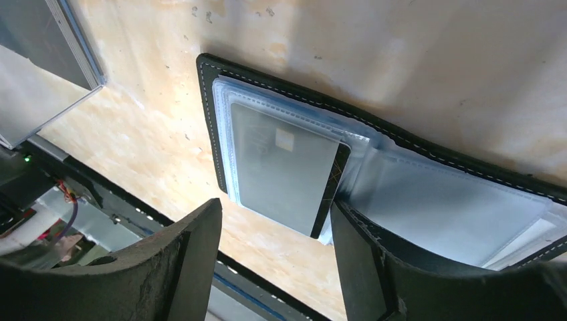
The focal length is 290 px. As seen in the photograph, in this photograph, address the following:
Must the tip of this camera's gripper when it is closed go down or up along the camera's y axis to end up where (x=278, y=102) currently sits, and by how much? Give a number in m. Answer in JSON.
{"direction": "up", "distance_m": 0.044}

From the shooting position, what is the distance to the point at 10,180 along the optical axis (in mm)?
373

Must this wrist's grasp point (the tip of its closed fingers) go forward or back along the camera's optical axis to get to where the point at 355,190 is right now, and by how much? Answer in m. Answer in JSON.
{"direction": "back", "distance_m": 0.023}

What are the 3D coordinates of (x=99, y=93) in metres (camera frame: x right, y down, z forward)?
(-0.128, -0.048, 0.199)

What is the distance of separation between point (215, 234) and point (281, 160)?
45 millimetres

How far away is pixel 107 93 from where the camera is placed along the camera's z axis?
0.639 ft

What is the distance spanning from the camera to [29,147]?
389 mm

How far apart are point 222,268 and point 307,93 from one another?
316 millimetres

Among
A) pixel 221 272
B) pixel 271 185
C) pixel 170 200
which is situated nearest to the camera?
pixel 271 185

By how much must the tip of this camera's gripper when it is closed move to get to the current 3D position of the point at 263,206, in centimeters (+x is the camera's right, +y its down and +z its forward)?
(-0.8, 0.6, 2.4)

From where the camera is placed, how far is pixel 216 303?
1.830 feet

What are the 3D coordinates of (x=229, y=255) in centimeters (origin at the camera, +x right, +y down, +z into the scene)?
(-5.9, 10.1, 31.6)

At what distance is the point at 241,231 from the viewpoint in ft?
0.822

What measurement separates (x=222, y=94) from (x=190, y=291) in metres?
0.077

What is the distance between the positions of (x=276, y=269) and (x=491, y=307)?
252 millimetres

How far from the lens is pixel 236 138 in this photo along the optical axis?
0.454ft

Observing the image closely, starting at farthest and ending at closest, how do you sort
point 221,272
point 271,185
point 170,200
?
point 221,272
point 170,200
point 271,185

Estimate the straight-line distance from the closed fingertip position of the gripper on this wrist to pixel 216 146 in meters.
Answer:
0.044

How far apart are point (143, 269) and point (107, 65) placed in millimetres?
153

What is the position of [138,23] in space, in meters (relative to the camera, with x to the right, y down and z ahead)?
(-0.067, -0.065, 0.132)

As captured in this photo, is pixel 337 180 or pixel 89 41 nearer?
pixel 337 180

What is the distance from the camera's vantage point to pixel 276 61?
0.111 metres

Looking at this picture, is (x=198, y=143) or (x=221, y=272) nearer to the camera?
(x=198, y=143)

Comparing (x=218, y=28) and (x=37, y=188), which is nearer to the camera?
(x=218, y=28)

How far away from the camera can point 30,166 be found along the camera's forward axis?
0.394 metres

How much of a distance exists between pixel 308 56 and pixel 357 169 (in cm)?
4.8

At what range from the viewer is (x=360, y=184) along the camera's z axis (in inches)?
4.79
